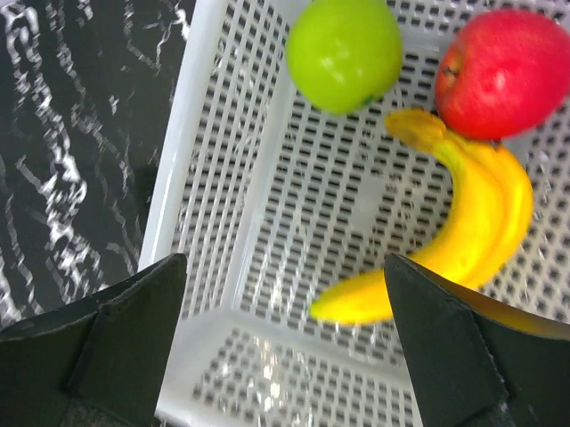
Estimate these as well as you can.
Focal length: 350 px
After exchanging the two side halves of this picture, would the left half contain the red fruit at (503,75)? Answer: yes
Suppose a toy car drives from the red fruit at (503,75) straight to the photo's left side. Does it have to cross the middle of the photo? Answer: yes
